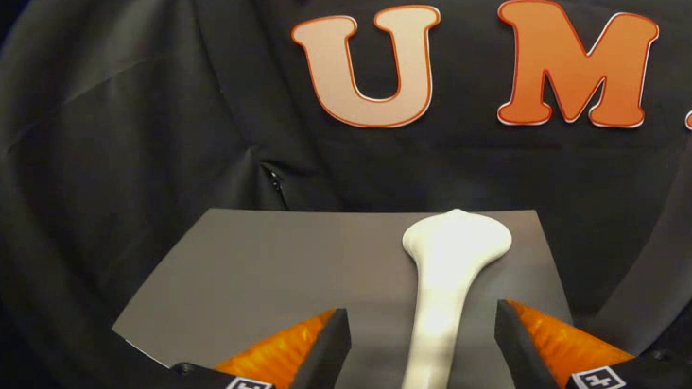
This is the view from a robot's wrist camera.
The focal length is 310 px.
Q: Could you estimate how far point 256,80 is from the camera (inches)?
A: 34.4 inches
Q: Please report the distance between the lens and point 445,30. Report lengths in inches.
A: 23.2 inches
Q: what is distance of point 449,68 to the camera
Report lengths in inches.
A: 25.3 inches
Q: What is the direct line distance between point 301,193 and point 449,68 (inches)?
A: 29.0 inches
